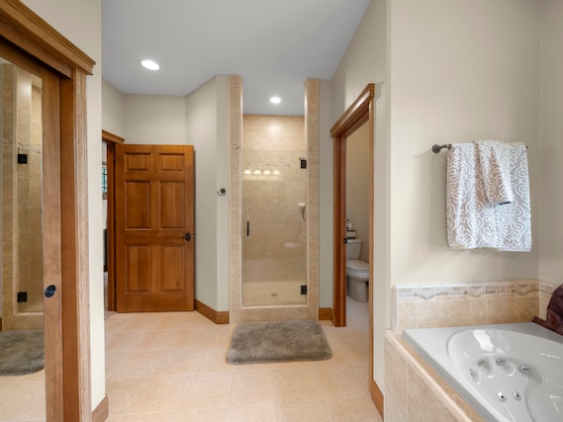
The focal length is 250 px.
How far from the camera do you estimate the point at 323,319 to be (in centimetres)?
274

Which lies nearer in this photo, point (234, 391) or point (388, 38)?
point (388, 38)

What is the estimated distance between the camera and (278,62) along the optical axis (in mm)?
2446

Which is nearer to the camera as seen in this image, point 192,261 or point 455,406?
point 455,406

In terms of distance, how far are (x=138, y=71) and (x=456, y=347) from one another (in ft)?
11.1

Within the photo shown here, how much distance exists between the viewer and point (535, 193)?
1439 mm

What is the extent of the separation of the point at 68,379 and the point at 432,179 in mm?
2191

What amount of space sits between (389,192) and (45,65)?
1.81 metres

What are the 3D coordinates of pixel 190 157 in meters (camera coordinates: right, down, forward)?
(-1.05, -0.62, 2.94)

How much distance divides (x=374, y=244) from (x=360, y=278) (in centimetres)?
170

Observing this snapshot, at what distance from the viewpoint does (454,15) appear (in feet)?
4.52

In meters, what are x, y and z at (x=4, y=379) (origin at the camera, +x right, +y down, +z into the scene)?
(-1.16, 0.71, 1.07)

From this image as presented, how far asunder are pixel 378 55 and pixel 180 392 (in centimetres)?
250

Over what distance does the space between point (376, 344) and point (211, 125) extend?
2537 millimetres

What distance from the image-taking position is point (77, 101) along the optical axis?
4.29ft

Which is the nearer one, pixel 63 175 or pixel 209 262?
pixel 63 175

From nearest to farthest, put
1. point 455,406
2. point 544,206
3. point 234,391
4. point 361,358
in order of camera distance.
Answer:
point 455,406 < point 544,206 < point 234,391 < point 361,358

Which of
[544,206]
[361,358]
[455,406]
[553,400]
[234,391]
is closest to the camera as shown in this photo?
[455,406]

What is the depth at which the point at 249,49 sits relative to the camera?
7.40ft

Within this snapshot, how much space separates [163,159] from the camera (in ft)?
9.66

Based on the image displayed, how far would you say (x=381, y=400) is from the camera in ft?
4.99

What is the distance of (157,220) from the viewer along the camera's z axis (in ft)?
9.72

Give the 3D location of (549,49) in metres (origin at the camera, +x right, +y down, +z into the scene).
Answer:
(1.48, -0.89, 1.38)
